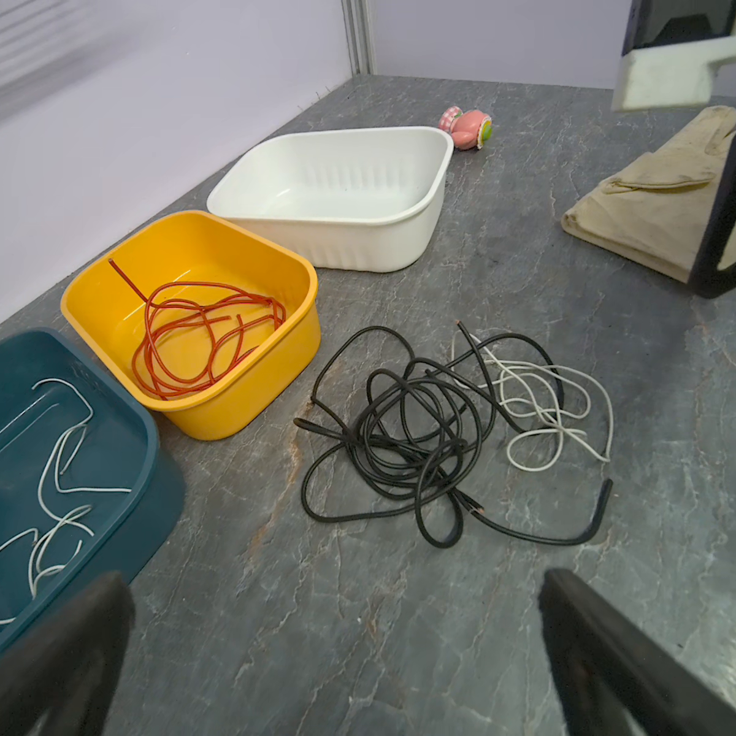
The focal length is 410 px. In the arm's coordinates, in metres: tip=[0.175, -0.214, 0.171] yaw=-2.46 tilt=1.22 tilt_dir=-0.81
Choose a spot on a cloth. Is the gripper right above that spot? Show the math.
Cloth: at (643, 216)
Spot straight below the gripper: (391, 696)
Offset right in the picture: about 0.260 m
Offset up in the picture: about 0.305 m
Picture right, in the arm's axes = (cos(yaw), sin(yaw)) = (cos(-2.46), sin(-2.46)) = (-0.777, -0.630)
Picture up, in the arm's axes = (-sin(yaw), cos(yaw)) = (0.630, -0.777)
Move = offset right * picture right + offset up * picture up = 0.260 * (-0.777, -0.630) + 0.305 * (0.630, -0.777) = (-0.010, -0.401) m
New position = tip + move = (0.175, -0.214) + (-0.010, -0.401) = (0.165, -0.615) m
Length of the move = sqrt((-0.010)^2 + (-0.401)^2) = 0.401 m
Lined up (within 0.02 m)? 0.401 >= 0.02, so no
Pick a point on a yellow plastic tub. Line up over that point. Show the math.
Yellow plastic tub: at (189, 246)
Spot straight below the gripper: (391, 696)
Offset right in the picture: about -0.174 m
Offset up in the picture: about 0.376 m
Picture right, in the arm's axes = (cos(yaw), sin(yaw)) = (cos(-2.46), sin(-2.46)) = (-0.777, -0.630)
Picture up, in the arm's axes = (-sin(yaw), cos(yaw)) = (0.630, -0.777)
Move = offset right * picture right + offset up * picture up = -0.174 * (-0.777, -0.630) + 0.376 * (0.630, -0.777) = (0.372, -0.183) m
New position = tip + move = (0.175, -0.214) + (0.372, -0.183) = (0.547, -0.397) m
Length of the move = sqrt(0.372^2 + (-0.183)^2) = 0.415 m
Lined up before moving (within 0.02 m)? 0.415 >= 0.02, so no
